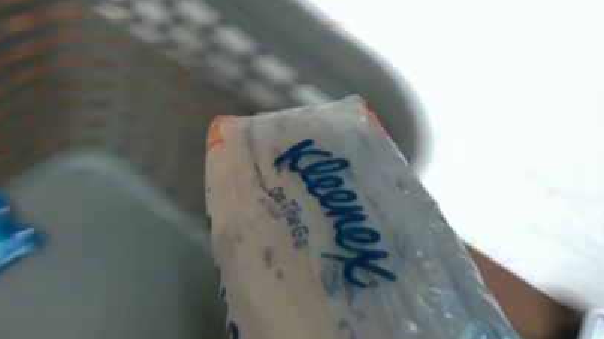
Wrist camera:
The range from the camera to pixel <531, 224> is 58.3 cm.
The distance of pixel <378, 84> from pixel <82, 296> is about 30.0 cm.
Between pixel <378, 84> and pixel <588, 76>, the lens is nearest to pixel <378, 84>.
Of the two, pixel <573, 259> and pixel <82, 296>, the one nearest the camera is pixel <82, 296>.
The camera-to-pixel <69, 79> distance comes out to 42.8 cm.
